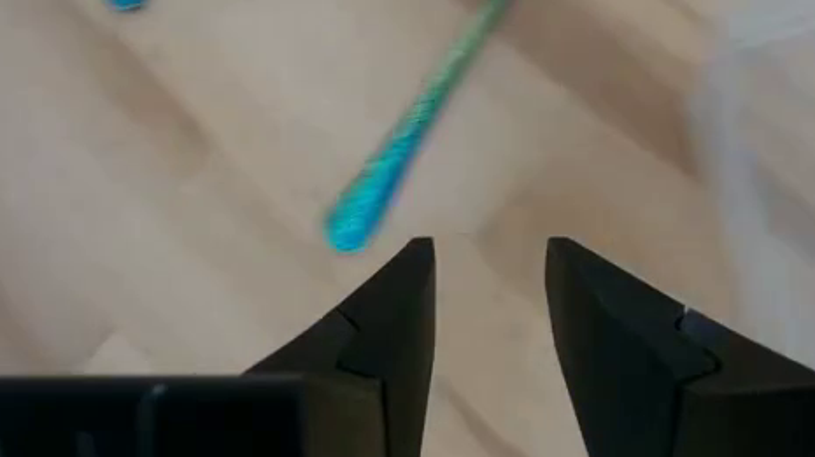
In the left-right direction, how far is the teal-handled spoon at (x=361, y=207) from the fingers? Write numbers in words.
Two inches to the left
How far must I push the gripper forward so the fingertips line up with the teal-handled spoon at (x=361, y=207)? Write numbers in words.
Four inches
